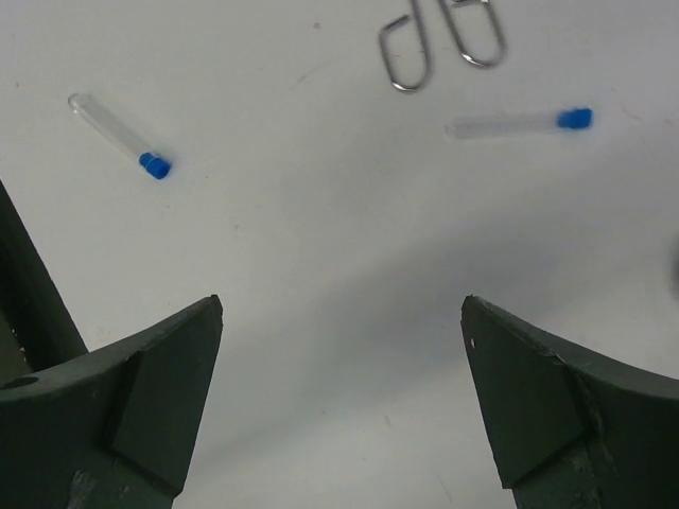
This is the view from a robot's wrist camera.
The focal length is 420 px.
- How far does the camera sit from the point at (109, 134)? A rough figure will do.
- 287 mm
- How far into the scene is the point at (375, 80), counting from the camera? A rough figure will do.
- 272 mm
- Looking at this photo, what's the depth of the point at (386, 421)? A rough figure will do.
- 273 mm
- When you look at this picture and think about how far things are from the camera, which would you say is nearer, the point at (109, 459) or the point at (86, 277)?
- The point at (109, 459)
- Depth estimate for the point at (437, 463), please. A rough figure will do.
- 271 mm
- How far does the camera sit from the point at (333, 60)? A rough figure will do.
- 274 mm
